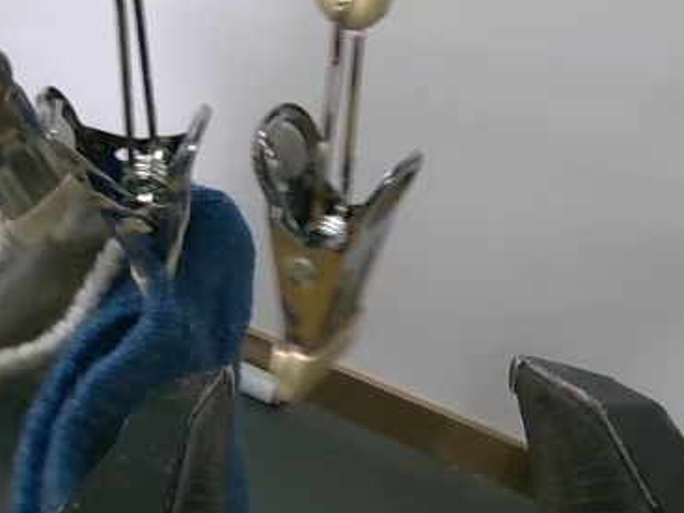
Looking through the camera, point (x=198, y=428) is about 80 millimeters away.
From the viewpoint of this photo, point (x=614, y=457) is 73 millimeters away.
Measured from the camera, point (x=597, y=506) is 77 millimeters away.
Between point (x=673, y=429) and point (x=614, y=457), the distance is 8 millimeters.
